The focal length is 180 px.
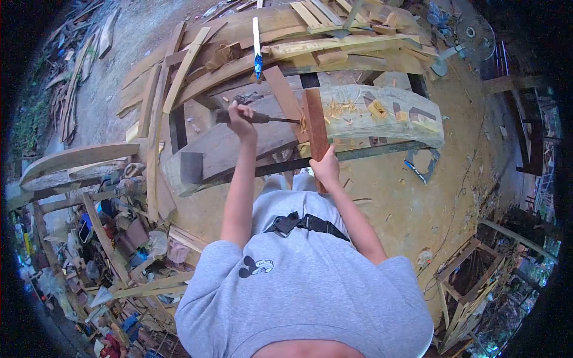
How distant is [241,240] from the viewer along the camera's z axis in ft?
1.157

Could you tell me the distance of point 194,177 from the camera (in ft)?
1.729

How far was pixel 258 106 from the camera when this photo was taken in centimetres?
49.8

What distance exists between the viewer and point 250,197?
39.8 centimetres

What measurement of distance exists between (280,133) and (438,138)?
0.627 meters

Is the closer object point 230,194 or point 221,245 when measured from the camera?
point 221,245

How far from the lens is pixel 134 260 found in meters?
0.916

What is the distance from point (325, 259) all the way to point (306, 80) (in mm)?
597

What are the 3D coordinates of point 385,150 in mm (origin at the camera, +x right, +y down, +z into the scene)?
(354, -124, 590)

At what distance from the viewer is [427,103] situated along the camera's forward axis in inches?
20.33

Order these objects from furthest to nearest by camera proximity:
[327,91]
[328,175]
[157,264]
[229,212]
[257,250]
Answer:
[157,264] → [327,91] → [328,175] → [229,212] → [257,250]

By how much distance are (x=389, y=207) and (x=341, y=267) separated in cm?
126.6

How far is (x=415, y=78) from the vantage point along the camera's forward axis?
58.6cm

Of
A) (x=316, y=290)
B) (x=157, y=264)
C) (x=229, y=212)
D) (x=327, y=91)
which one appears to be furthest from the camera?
(x=157, y=264)

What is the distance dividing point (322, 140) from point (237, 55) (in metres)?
0.431

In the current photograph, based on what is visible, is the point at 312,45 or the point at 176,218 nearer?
the point at 312,45

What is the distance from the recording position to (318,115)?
1.504 feet

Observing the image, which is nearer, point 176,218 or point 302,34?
point 302,34

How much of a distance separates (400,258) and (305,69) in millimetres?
625

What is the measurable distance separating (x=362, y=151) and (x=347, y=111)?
0.165 m

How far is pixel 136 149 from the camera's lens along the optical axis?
1.207 meters

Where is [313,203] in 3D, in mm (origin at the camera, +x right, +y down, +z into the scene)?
(62, 43, 431)

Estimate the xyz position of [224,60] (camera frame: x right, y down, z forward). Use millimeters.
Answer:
(-212, -425, 492)
